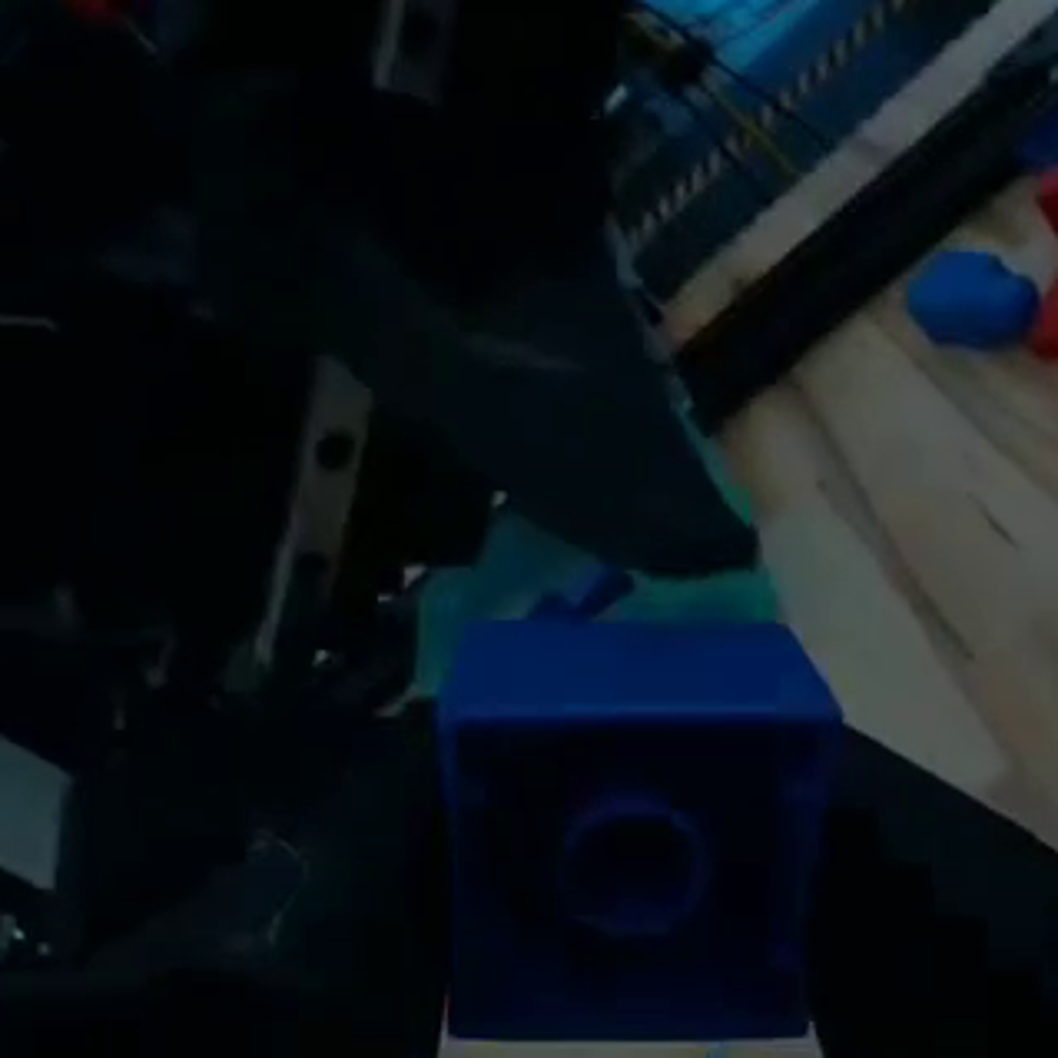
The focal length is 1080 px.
<question>Tell me if the blue block located at (x=638, y=737) is wider than 5 cm. (yes/no)</question>
<answer>No</answer>
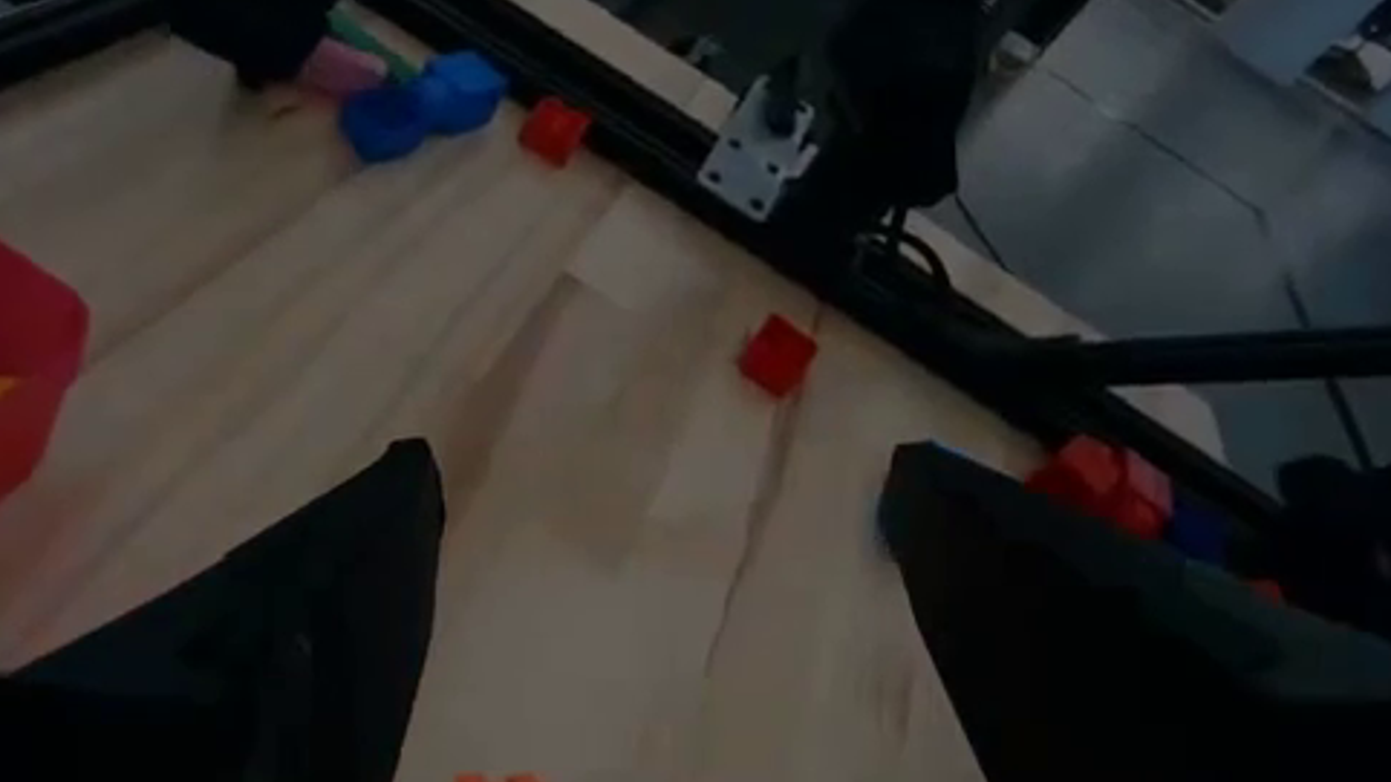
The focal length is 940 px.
<question>Tell me if the rounded blue block located at (x=385, y=119) is wider than 8.4 cm. (yes/no)</question>
<answer>No</answer>
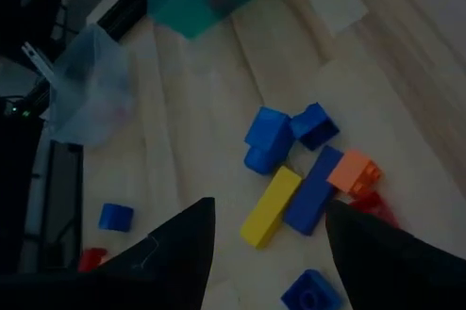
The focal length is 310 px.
<question>Tell me if the small blue square block located at (x=117, y=214) is wider than 1 cm. (yes/no)</question>
<answer>Yes</answer>
